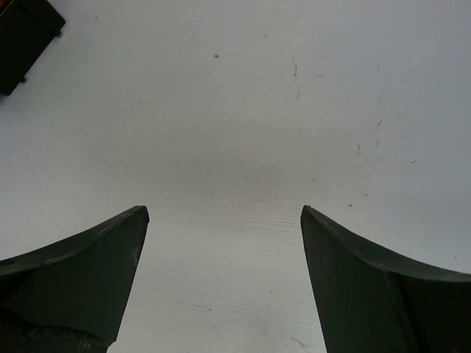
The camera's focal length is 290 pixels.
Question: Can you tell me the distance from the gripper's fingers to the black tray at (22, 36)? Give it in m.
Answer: 0.444 m.

